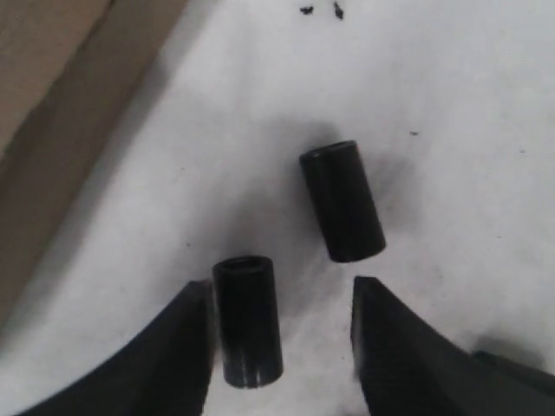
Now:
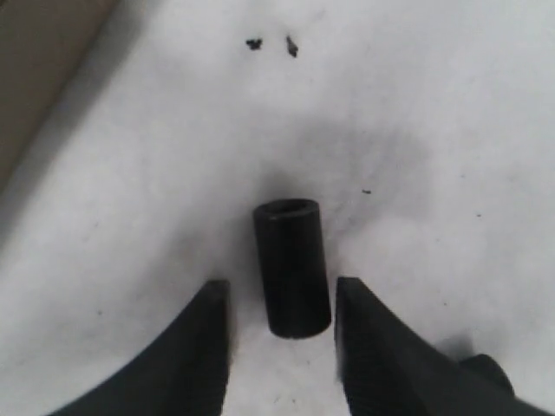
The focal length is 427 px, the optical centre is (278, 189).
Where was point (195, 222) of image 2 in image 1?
[281, 153]
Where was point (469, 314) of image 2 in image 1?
out of view
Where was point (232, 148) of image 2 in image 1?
[315, 78]
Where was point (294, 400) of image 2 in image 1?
hidden
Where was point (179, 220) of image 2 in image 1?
[266, 152]
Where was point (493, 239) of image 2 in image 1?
out of view
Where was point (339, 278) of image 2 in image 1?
on the gripper
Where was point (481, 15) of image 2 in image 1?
out of view
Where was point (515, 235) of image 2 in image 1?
out of view
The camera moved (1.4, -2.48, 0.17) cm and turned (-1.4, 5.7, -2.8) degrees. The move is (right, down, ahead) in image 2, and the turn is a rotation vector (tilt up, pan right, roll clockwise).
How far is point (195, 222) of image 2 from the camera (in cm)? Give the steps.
Match in image 1: (281, 153)
Lens distortion: small
With the camera's turn undone = (281, 153) rotated by (1.4, -5.7, 2.8) degrees = (240, 141)
Disparity in y = 141 - 222 = -81 px
Pixels from centre = 141 - 189 = -48 px
Depth = (focal length × move down - pixels from centre × move ahead) / disparity = (427 × (-2.48) - (-48) × 0.17) / (-81) = (-1058.96 - (-8.16)) / (-81) = -1050.8 / (-81) = 13.0 cm
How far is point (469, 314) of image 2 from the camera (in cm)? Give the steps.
Match in image 1: out of view, so can't triangulate
Depth by eye ≈ 16.3 cm
